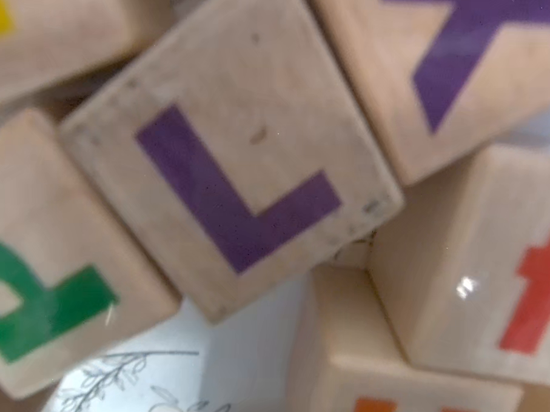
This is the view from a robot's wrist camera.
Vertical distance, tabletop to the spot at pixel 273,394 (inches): 0.0
